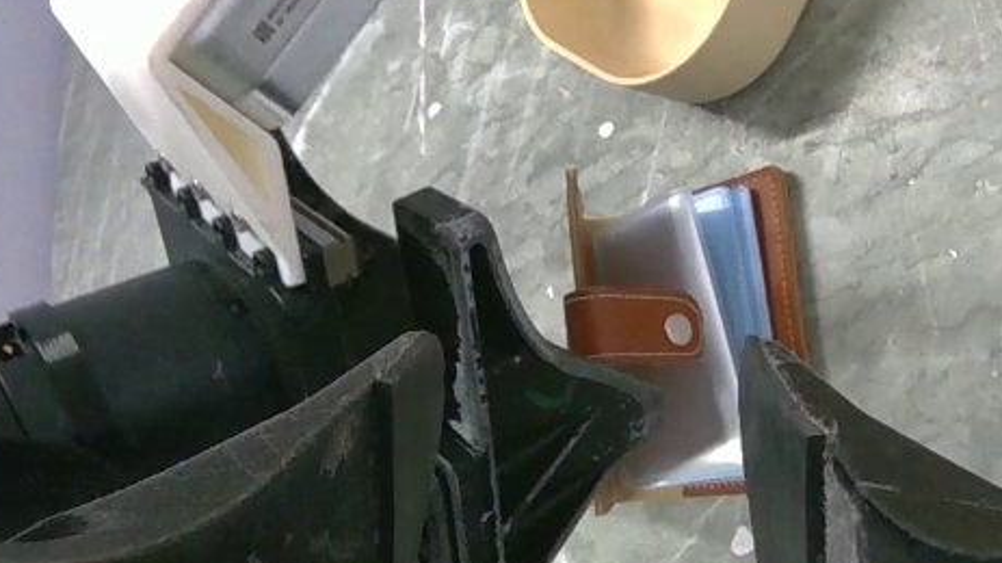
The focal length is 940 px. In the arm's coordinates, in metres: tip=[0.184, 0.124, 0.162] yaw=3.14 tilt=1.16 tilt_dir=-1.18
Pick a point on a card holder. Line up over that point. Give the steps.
Card holder: pixel (624, 323)
Spot straight below the gripper: (971, 369)
Offset right in the picture ≈ -0.083 m
Offset up in the picture ≈ 0.013 m
Picture right, in the arm's axes = (cos(yaw), sin(yaw)) = (cos(3.14), sin(3.14)) = (-1.000, 0.002)
Picture up, in the arm's axes = (-sin(yaw), cos(yaw)) = (-0.002, -1.000)
Move = offset right · picture right + offset up · picture up = -0.083 · (-1.000, 0.002) + 0.013 · (-0.002, -1.000) = (0.083, -0.013) m
Goal = tip + move = (0.184, 0.124) + (0.083, -0.013) = (0.267, 0.111) m
Distance to move = √(0.083² + (-0.013)²) = 0.084 m
Lined up already (within 0.02 m)? 0.084 ≥ 0.02, so no
